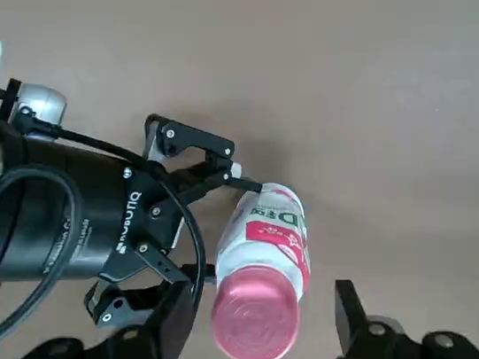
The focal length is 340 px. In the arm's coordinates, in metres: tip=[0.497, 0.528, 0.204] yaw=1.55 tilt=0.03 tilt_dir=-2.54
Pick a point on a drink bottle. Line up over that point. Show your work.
Drink bottle: at (266, 233)
Spot straight below the gripper: (265, 290)
Error right in the picture ≈ -0.002 m
Error up in the picture ≈ 0.017 m
Picture right, in the arm's axes = (cos(yaw), sin(yaw)) = (cos(1.55), sin(1.55)) = (0.021, 1.000)
Picture up, in the arm's axes = (-sin(yaw), cos(yaw)) = (-1.000, 0.021)
Move = error right · picture right + error up · picture up = -0.002 · (0.021, 1.000) + 0.017 · (-1.000, 0.021) = (-0.017, -0.002) m
Goal = tip + move = (0.497, 0.528) + (-0.017, -0.002) = (0.480, 0.526) m
Length of the move = √((-0.017)² + (-0.002)²) = 0.017 m
Lined up before moving (within 0.02 m)? 0.017 < 0.02, so yes
